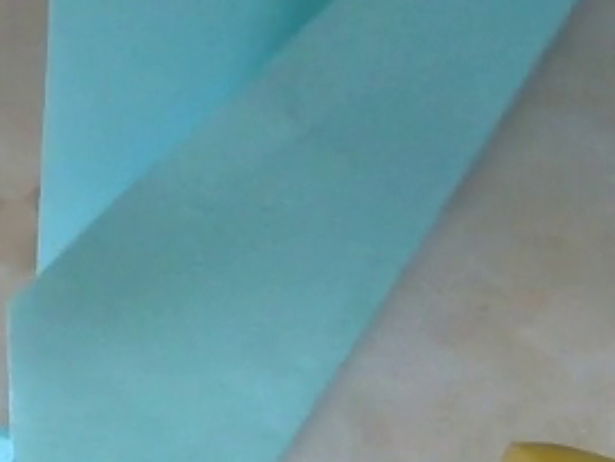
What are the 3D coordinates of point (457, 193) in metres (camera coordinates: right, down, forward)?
(0.024, -0.006, 0.147)

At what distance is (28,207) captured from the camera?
0.534 ft

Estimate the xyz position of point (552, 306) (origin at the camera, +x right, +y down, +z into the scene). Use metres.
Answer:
(0.038, 0.012, 0.147)

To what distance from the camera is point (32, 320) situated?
0.114m

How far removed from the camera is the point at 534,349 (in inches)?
5.87

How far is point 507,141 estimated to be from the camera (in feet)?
0.473

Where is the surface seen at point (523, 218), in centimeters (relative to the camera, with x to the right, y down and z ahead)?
(3.4, -0.2, 14.6)

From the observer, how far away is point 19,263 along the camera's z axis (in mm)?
165

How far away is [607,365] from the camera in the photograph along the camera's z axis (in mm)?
147

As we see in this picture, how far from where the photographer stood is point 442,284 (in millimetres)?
150

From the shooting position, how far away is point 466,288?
15.0cm

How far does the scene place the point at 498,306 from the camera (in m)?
0.149
